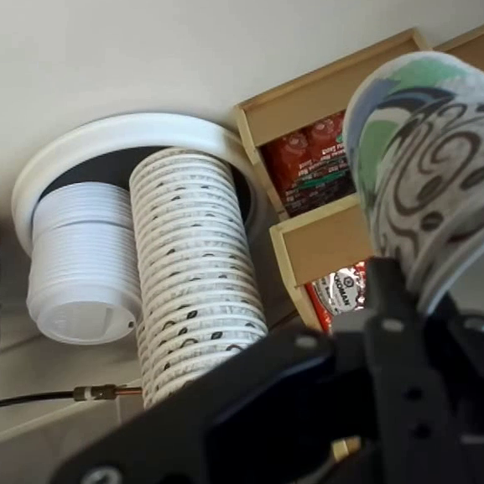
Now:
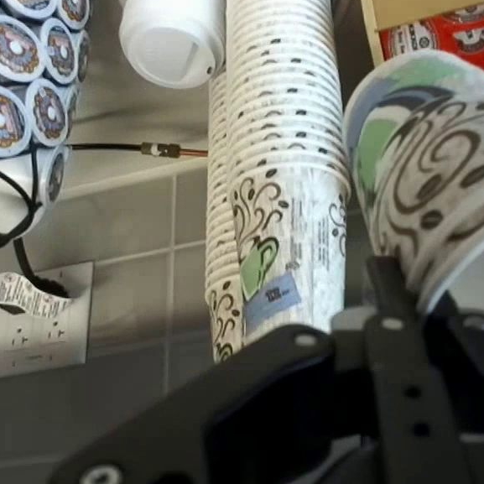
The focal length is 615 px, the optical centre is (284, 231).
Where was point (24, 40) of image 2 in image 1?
out of view
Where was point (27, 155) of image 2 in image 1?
out of view
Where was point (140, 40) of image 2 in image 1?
[50, 314]
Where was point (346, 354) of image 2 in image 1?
on the gripper
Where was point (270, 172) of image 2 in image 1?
out of view
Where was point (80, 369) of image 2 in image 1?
out of view
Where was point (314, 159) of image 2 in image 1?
hidden
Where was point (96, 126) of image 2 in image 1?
[25, 354]
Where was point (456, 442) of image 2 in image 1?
on the gripper
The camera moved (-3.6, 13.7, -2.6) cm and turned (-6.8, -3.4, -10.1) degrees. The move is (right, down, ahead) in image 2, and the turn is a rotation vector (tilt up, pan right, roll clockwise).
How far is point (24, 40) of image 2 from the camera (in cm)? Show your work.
Match in image 1: out of view, so can't triangulate
Depth ≈ 45.5 cm
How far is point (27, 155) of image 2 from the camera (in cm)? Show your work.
Match in image 1: out of view, so can't triangulate
Depth ≈ 44.7 cm
